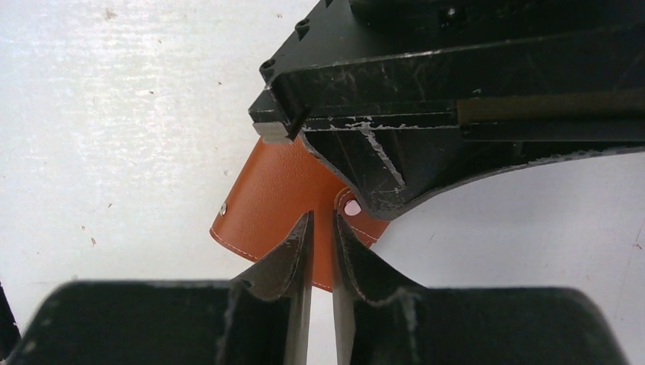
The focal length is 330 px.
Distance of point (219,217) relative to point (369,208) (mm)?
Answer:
76 mm.
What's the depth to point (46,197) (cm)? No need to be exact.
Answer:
17 cm.
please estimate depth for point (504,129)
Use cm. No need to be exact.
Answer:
6 cm.
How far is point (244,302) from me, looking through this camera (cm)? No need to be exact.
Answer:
3 cm.
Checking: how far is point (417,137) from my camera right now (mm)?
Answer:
107 mm.
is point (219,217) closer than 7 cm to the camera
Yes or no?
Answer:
No.
